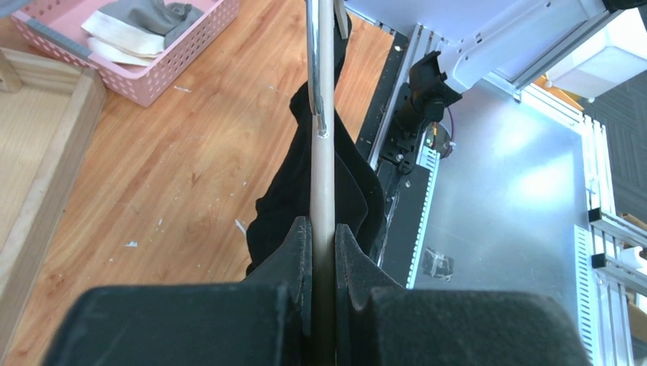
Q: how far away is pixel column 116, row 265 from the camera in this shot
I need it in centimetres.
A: 39.8
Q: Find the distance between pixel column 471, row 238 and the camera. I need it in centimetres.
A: 58.8
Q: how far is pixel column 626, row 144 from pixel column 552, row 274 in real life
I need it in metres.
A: 2.455
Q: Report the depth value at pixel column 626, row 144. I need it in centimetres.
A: 232.2
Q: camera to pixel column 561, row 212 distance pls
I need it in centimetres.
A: 69.2
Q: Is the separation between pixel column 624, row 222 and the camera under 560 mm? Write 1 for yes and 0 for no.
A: 0
